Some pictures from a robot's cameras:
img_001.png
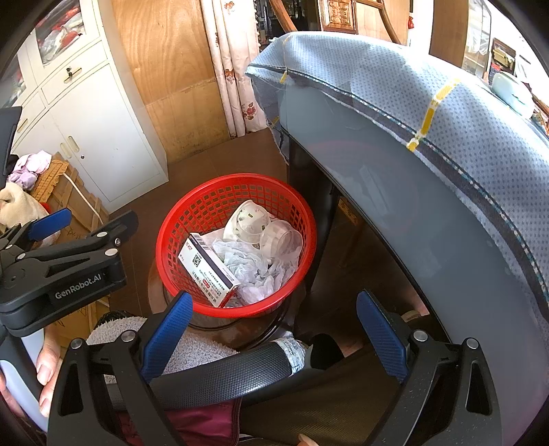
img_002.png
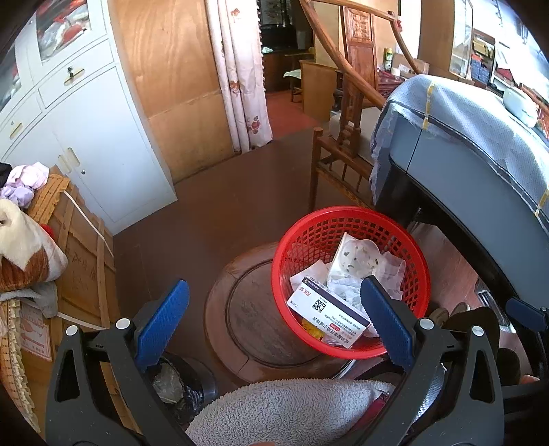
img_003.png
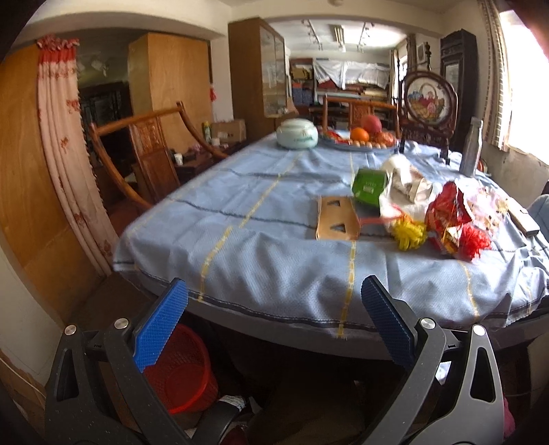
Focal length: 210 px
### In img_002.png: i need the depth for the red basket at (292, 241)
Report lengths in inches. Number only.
10.8

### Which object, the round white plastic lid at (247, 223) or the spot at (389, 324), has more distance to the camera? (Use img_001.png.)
round white plastic lid at (247, 223)

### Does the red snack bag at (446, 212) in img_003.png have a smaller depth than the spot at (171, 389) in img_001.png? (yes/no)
No.

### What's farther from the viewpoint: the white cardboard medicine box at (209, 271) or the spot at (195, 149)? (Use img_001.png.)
spot at (195, 149)

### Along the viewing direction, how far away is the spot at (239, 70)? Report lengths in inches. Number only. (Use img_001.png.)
44.1

